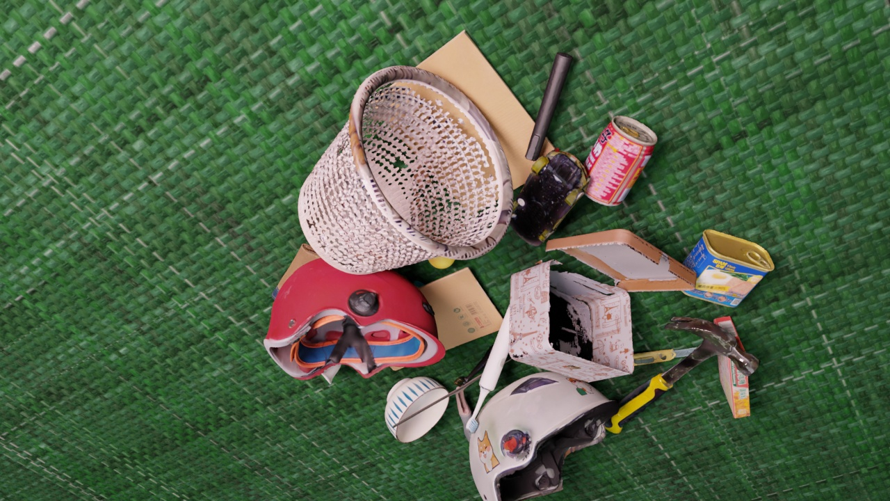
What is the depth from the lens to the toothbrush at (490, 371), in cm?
100.0
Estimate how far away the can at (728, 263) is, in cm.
89.5
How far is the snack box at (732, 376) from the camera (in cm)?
100.2
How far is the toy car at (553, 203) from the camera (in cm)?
82.1
